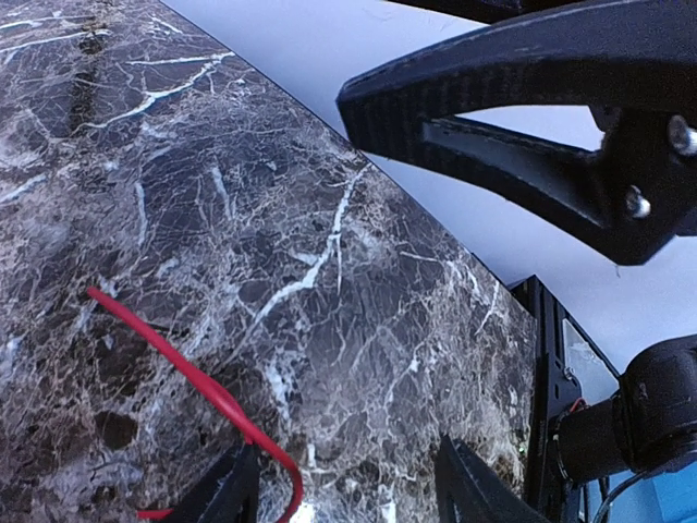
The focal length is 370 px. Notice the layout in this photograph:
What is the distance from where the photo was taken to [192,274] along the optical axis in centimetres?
17.6

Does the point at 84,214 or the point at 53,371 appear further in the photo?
the point at 84,214

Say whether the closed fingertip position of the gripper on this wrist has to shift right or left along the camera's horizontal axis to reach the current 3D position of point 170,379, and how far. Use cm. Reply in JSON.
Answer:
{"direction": "left", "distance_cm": 7.4}

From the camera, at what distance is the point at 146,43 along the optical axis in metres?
0.253

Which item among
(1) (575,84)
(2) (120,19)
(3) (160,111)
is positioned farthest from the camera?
(2) (120,19)

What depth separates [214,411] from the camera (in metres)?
0.146

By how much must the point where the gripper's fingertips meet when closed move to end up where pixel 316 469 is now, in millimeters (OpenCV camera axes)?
(-13, 41, 63)

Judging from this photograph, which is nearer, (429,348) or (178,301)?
(178,301)

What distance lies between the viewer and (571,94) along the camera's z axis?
45mm

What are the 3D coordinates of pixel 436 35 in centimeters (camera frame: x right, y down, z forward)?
(9.3, -21.8, 30.6)

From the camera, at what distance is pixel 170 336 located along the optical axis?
6.02 inches

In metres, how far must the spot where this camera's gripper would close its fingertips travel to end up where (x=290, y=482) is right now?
0.071

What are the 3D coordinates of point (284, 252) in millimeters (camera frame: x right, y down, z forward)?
(-32, -6, 217)

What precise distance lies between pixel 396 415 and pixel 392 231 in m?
0.144

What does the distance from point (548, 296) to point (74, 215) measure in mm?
463

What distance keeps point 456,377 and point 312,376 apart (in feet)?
0.369

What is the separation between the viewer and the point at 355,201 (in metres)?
0.285

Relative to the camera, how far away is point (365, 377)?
199mm

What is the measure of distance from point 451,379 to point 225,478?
0.194m

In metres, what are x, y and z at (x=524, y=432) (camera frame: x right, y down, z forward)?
(0.145, 0.133, 0.249)

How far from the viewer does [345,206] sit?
0.895ft

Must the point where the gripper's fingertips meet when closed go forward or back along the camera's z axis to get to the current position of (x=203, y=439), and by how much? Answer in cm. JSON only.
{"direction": "forward", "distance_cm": 4.4}

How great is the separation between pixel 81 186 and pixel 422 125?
0.587 feet

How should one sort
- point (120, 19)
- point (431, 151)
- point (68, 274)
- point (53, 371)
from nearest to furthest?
point (431, 151) < point (53, 371) < point (68, 274) < point (120, 19)

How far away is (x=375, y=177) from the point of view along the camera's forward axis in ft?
1.047

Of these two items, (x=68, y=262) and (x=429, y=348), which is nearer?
(x=68, y=262)

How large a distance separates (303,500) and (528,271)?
1.239 ft
